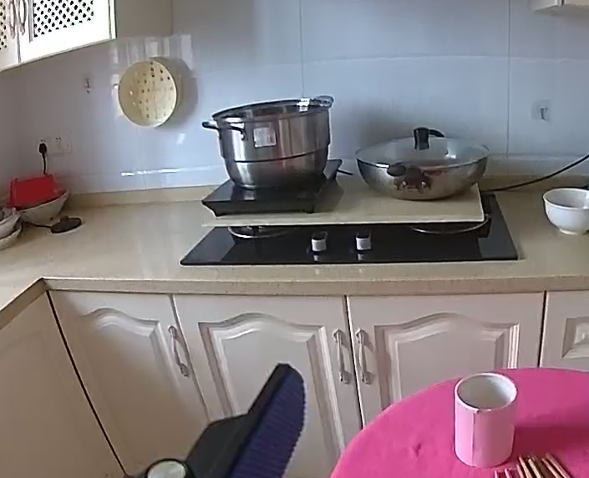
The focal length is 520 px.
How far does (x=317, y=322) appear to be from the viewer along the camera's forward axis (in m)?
1.089

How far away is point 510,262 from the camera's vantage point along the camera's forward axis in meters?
0.997

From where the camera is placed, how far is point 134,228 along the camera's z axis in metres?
1.492

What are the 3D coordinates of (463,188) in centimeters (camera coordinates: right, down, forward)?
(38.9, -11.8, 114.8)

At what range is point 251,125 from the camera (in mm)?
1154

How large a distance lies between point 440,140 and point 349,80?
348 mm

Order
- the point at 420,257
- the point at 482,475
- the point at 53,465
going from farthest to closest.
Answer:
the point at 53,465 → the point at 420,257 → the point at 482,475

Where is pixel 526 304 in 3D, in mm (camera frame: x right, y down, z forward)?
(463, 136, 958)

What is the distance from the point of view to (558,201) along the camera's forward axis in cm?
113.2

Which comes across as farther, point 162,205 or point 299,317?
point 162,205

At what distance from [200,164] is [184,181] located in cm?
8.6

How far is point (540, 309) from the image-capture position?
3.130ft

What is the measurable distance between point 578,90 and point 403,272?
0.814 meters

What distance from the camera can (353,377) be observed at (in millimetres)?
1127

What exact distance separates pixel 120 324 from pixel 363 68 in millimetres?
956

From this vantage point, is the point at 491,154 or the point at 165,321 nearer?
the point at 165,321

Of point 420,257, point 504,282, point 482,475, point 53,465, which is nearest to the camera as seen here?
point 482,475

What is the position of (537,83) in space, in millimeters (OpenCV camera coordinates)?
(674, -457, 1306)

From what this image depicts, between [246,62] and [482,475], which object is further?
[246,62]

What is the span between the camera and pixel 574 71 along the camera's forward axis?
4.142ft

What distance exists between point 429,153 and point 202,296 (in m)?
0.621

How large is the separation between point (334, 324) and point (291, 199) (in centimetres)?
30.0

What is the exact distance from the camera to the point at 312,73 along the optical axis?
1.467 m
